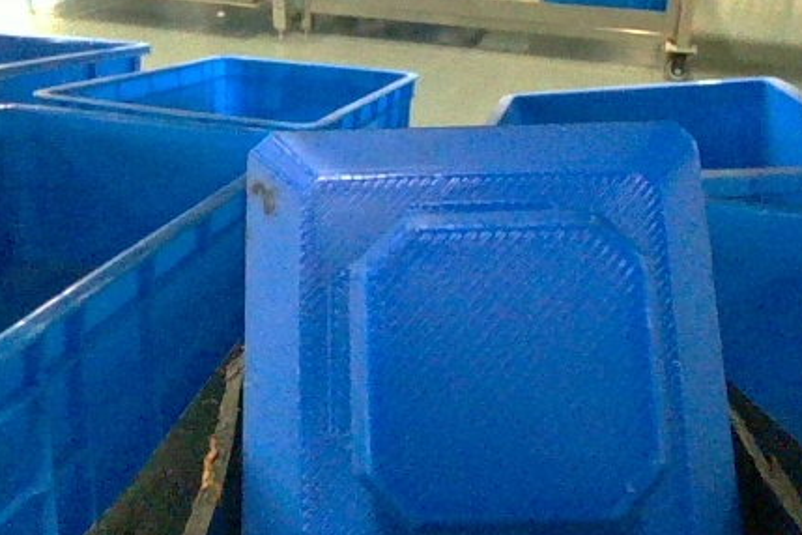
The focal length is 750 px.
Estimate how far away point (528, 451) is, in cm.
6.5
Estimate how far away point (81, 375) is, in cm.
35.6
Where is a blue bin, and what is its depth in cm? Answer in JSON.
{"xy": [270, 94], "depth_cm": 114.5}
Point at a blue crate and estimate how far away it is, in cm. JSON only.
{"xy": [443, 275], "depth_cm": 6.6}
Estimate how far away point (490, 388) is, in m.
0.065
